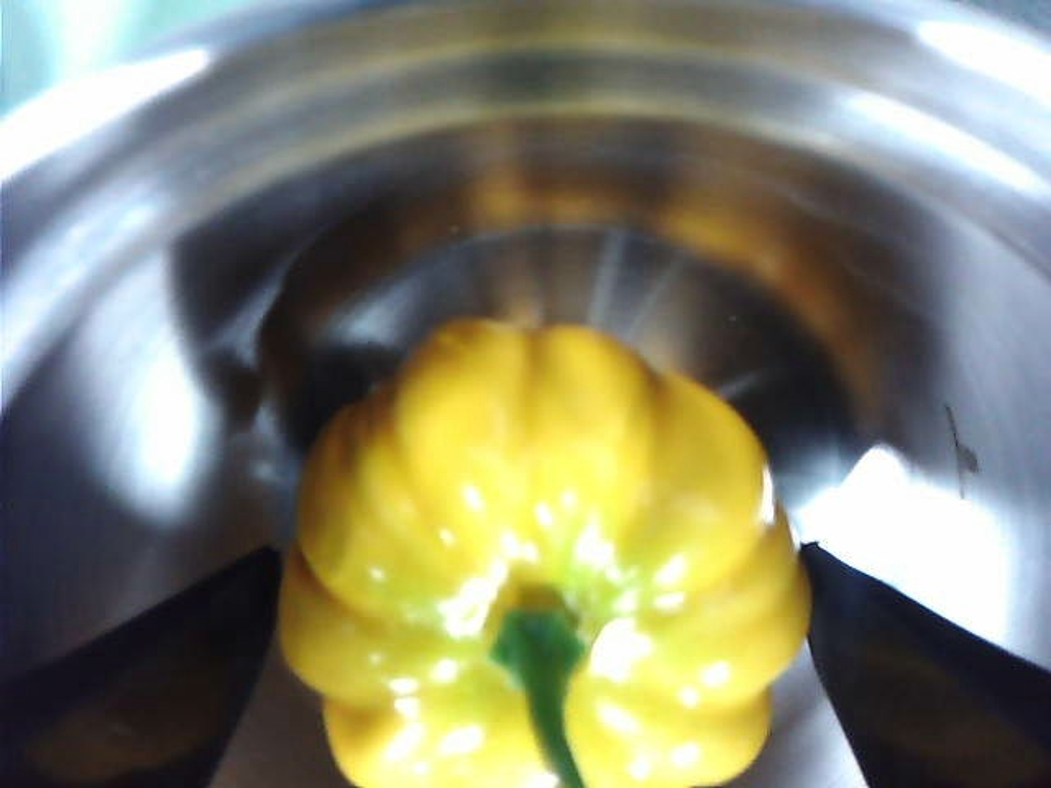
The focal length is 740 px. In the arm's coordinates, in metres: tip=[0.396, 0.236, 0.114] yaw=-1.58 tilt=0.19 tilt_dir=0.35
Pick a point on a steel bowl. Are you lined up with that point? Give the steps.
Steel bowl: at (790, 196)
Going straight down, the gripper lands at: (544, 569)
Error right in the picture ≈ 0.042 m
Error up in the picture ≈ 0.062 m
Picture right, in the arm's axes = (cos(yaw), sin(yaw)) = (cos(-1.58), sin(-1.58)) = (-0.009, -1.000)
Picture up, in the arm's axes = (-sin(yaw), cos(yaw)) = (1.000, -0.009)
Move = error right * picture right + error up * picture up = 0.042 * (-0.009, -1.000) + 0.062 * (1.000, -0.009) = (0.062, -0.043) m
Goal = tip + move = (0.396, 0.236) + (0.062, -0.043) = (0.458, 0.193) m
Length of the move = sqrt(0.062^2 + (-0.043)^2) = 0.075 m
Lined up (within 0.02 m)? 0.075 >= 0.02, so no
